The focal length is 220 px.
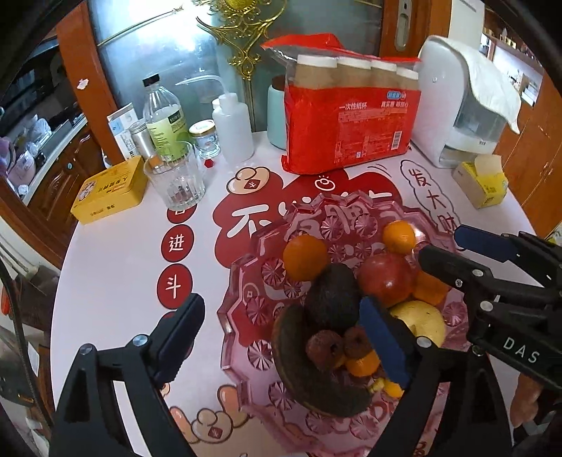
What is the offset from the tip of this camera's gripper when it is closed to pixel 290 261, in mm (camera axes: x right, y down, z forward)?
(10, -13, 71)

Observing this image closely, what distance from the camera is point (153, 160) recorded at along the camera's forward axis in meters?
0.329

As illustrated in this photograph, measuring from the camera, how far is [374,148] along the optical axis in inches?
13.39

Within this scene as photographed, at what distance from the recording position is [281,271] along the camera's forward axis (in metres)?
0.220

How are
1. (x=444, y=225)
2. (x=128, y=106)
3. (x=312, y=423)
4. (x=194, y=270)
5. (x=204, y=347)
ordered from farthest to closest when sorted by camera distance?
(x=128, y=106) > (x=444, y=225) > (x=194, y=270) > (x=204, y=347) > (x=312, y=423)

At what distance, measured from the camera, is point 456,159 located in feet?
1.082

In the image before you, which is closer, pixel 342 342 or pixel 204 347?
pixel 342 342

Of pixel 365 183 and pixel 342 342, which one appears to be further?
pixel 365 183

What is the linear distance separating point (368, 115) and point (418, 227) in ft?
0.631

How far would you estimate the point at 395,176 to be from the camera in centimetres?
35.2

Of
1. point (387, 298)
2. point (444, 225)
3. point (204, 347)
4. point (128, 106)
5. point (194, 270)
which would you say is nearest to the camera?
point (387, 298)

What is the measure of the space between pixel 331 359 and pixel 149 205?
0.367 m

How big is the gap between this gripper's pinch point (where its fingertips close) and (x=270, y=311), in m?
0.082

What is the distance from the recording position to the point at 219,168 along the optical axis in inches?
14.77

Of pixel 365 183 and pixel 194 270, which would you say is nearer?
pixel 194 270

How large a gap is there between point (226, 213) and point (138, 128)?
0.253 metres

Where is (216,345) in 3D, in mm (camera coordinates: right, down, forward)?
(-72, 120, 216)

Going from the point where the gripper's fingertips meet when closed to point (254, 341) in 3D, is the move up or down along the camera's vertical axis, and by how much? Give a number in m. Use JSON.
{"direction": "down", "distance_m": 0.056}

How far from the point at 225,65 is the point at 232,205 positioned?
30.9 cm

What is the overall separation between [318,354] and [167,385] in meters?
0.184

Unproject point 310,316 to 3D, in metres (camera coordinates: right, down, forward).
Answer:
(0.028, 0.072, 0.190)

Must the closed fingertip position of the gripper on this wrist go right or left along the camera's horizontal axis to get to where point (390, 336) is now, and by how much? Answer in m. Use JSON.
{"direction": "right", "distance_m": 0.046}

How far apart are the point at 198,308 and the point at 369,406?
0.184 m

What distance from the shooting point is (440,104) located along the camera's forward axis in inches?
10.52

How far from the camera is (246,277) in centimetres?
19.4

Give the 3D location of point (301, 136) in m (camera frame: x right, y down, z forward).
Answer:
(0.031, -0.148, 0.289)

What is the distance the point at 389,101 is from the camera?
0.885ft
